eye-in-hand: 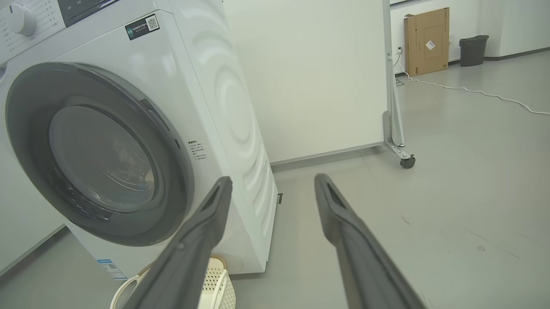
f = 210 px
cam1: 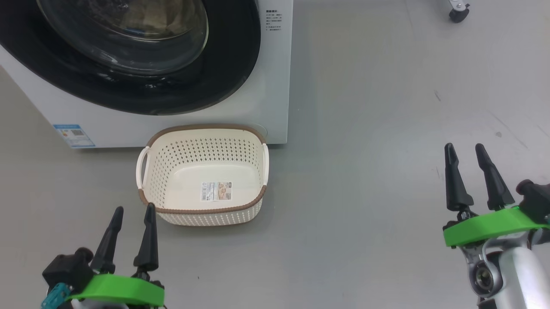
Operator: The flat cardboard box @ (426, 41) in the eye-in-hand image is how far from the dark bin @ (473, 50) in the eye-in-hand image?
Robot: Approx. 68.2 cm
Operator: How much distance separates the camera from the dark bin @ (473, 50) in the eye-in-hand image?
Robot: Approx. 252.5 cm
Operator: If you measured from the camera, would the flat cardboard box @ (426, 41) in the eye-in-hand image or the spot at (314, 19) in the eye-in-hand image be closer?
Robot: The spot at (314, 19) in the eye-in-hand image
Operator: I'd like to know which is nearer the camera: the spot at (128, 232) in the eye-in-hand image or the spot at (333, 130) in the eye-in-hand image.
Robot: The spot at (128, 232) in the eye-in-hand image
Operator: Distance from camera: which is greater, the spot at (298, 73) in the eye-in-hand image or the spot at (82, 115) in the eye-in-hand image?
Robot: The spot at (298, 73) in the eye-in-hand image
